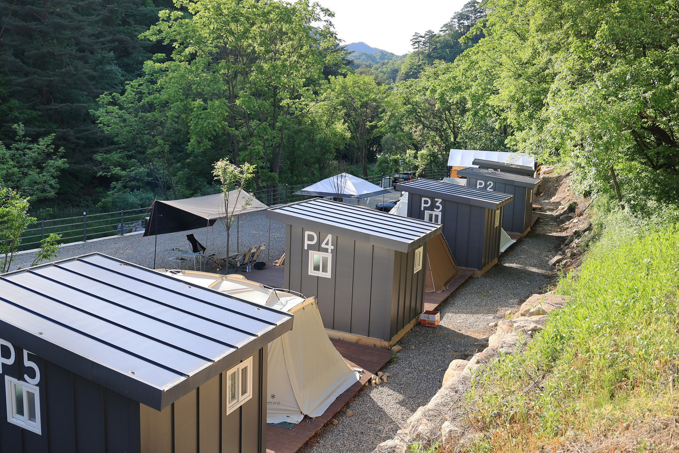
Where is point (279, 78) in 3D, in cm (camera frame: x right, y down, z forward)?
(-305, -751, 2493)

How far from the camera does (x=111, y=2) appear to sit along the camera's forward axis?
100 feet

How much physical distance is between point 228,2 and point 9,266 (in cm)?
1679

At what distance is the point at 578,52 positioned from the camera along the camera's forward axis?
13.2 metres

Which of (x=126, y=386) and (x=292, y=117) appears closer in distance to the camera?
(x=126, y=386)

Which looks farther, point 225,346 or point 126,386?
point 225,346

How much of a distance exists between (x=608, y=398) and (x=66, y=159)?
859 inches

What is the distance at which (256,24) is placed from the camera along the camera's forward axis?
80.4ft

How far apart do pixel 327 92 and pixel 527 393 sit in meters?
28.2

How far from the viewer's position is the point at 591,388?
4700 millimetres

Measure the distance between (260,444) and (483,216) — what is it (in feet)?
35.6

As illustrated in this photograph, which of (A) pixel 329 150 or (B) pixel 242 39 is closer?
(B) pixel 242 39

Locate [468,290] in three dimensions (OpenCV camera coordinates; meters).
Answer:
(3.34, 1.65, 13.54)

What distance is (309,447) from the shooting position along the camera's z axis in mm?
6569

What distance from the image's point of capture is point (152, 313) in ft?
17.0

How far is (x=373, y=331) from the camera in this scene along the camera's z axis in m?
9.75

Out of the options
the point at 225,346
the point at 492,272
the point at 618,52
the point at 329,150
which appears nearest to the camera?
the point at 225,346

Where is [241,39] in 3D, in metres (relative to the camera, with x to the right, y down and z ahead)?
(-4.87, -9.28, 24.20)

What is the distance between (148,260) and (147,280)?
9.48 metres

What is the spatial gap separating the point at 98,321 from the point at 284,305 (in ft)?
10.0

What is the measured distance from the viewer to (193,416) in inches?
180

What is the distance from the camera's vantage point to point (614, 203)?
14.3 m

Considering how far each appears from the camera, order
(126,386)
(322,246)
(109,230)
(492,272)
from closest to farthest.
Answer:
(126,386) < (322,246) < (492,272) < (109,230)
